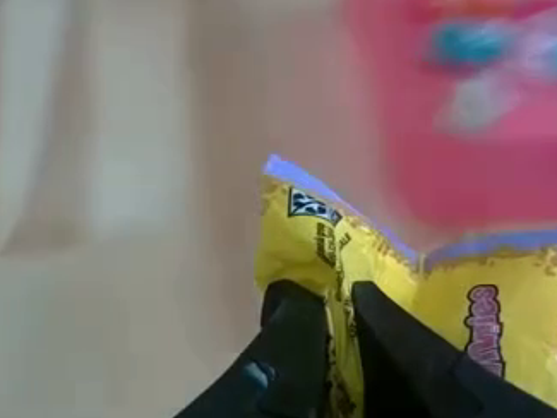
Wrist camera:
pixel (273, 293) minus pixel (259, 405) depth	4.1 centimeters
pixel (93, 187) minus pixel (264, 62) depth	-5.3 centimeters
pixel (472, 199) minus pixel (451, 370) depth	18.2 centimeters
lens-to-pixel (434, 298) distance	10.7 centimeters
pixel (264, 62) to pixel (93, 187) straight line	11.3 centimeters
